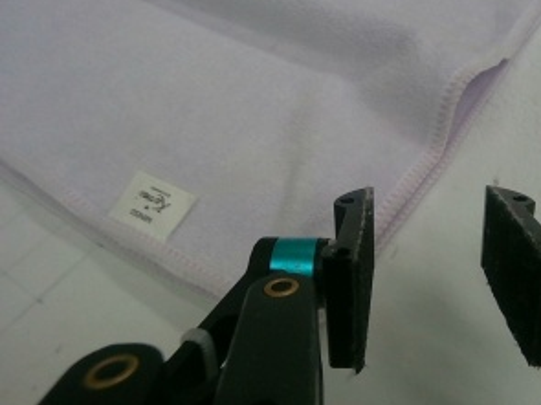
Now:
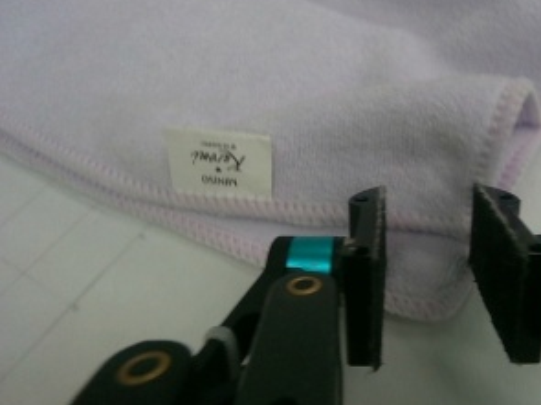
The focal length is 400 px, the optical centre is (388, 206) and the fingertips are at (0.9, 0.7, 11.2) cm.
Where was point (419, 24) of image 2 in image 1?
[348, 71]
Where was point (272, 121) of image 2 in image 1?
[213, 153]
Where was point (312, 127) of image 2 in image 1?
[247, 159]
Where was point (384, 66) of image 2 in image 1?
[313, 107]
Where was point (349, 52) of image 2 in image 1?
[287, 94]
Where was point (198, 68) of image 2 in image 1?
[162, 109]
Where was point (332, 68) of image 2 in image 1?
[271, 109]
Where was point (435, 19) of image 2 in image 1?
[361, 67]
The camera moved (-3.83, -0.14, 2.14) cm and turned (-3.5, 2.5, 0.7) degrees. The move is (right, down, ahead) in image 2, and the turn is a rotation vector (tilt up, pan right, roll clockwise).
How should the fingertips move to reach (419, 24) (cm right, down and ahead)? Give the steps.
Match in image 1: (348, 71)
Lens distortion: small
With the camera's turn undone = (348, 71) rotated by (3.5, -2.5, -0.7) degrees = (327, 43)
Parallax in x = 327 - 419 = -92 px
Pixels from centre = 327 - 388 = -61 px
Depth = (focal length * move right - pixels from centre * move ahead) / parallax = (400 * (-3.83) - (-61) * 2.14) / (-92) = (-1532 - (-130.54)) / (-92) = -1401.46 / (-92) = 15.2 cm
Right of the camera = (x - centre x) * depth / focal length = (419 - 388) * 15.2 / 400 = 1.2 cm
Down from the camera = (y - centre y) * depth / focal length = (24 - 206) * 15.2 / 400 = -6.9 cm
From the fingertips = (right, down, depth) - fingertips = (1.2, -6.9, 15.2) - (0.9, 0.7, 11.2) = (0.3, -7.6, 4.0) cm
Is that point where the fingertips would close? no
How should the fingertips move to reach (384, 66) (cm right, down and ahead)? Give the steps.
Match in image 1: (313, 107)
Lens distortion: small
With the camera's turn undone = (313, 107) rotated by (3.5, -2.5, -0.7) degrees = (292, 81)
Parallax in x = 292 - 384 = -92 px
Pixels from centre = 292 - 388 = -96 px
Depth = (focal length * move right - pixels from centre * move ahead) / parallax = (400 * (-3.83) - (-96) * 2.14) / (-92) = (-1532 - (-205.44)) / (-92) = -1326.56 / (-92) = 14.4 cm
Right of the camera = (x - centre x) * depth / focal length = (384 - 388) * 14.4 / 400 = -0.1 cm
Down from the camera = (y - centre y) * depth / focal length = (66 - 206) * 14.4 / 400 = -5.0 cm
From the fingertips = (right, down, depth) - fingertips = (-0.1, -5.0, 14.4) - (0.9, 0.7, 11.2) = (-1.0, -5.7, 3.2) cm
Is that point where the fingertips would close? no
